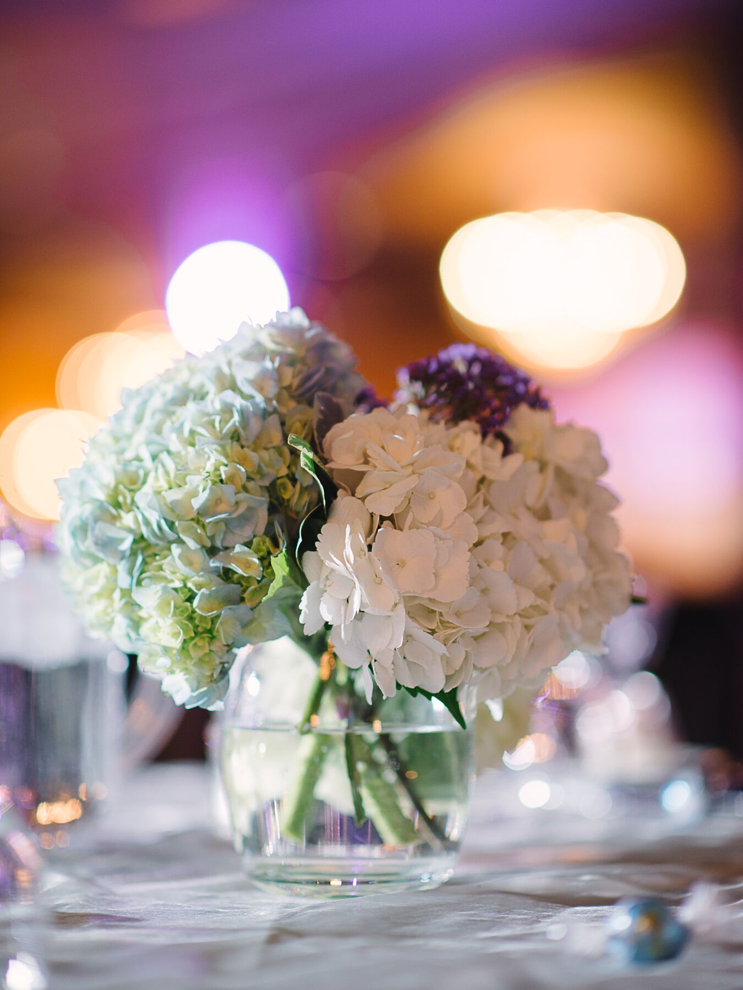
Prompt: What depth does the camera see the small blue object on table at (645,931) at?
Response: Around 53.5 centimetres.

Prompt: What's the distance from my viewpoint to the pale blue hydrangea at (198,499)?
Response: Around 60.3 centimetres.

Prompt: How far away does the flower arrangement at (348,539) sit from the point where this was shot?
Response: Around 57.9 centimetres.

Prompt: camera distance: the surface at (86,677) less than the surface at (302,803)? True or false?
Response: False.

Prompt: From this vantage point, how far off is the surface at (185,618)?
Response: Around 61.4 centimetres.

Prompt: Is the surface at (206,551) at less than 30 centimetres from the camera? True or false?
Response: False.

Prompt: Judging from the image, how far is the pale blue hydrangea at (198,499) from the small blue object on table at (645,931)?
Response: Around 22.8 centimetres.

